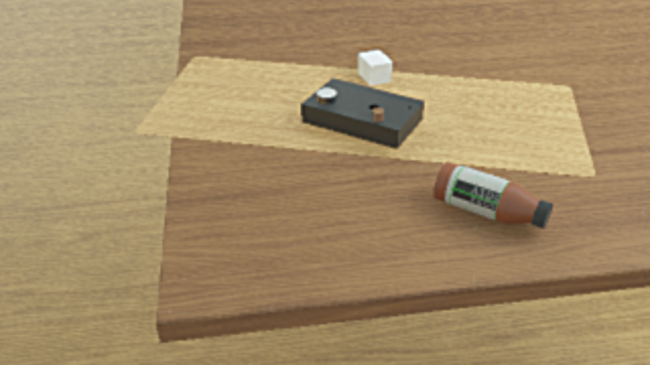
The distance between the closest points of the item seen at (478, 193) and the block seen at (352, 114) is 98 millimeters.
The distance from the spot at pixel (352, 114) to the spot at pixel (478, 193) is 228 millimeters.
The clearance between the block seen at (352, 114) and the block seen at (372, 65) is 57 millimeters.
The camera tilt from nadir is 54 deg.
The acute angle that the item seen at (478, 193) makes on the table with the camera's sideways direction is 33 deg.
